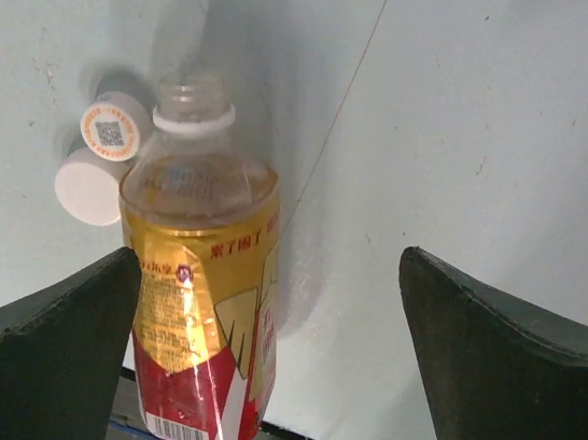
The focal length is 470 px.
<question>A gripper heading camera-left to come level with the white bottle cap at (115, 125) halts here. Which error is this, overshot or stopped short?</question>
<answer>Stopped short.</answer>
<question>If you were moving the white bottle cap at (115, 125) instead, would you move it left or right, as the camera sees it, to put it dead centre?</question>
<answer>Right.</answer>
